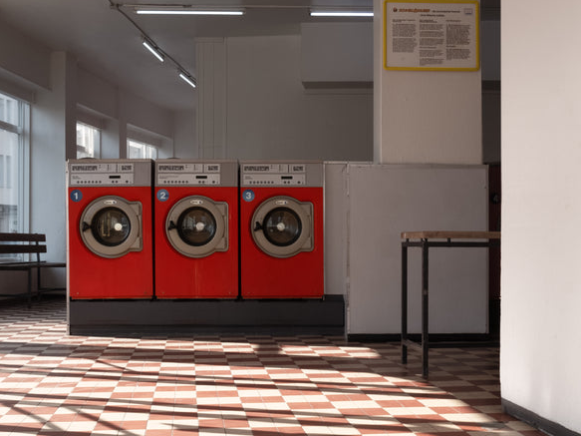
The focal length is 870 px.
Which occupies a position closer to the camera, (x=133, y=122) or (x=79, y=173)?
(x=79, y=173)

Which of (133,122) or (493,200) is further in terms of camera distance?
(133,122)

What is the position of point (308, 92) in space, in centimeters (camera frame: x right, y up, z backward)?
(25, 170, -1183)

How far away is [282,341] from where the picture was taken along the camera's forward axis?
6.77 metres

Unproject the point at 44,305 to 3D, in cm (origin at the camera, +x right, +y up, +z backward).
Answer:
(-299, -107, -1086)

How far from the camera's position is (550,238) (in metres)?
3.37

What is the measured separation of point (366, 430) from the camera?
3.47 m

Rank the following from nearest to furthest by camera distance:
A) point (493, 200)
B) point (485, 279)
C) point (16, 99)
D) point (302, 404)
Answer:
point (302, 404) < point (485, 279) < point (493, 200) < point (16, 99)

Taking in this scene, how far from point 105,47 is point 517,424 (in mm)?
9686

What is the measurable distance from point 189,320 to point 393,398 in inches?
137

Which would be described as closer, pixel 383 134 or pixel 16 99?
pixel 383 134

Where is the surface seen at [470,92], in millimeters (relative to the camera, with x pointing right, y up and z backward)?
(1421, 991, -6769)

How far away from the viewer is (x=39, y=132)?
12.2 meters

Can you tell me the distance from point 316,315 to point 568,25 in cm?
449

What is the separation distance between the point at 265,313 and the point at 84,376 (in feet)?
8.52

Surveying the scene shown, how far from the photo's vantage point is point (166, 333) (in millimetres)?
7382

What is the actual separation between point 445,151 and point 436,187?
33 cm

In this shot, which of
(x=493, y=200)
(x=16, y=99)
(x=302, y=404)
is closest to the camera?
(x=302, y=404)

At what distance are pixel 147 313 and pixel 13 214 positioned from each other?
5300 millimetres

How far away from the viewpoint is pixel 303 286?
7366 mm

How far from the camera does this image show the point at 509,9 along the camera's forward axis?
3.82 metres

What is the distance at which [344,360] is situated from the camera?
5623mm

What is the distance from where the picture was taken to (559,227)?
10.8ft
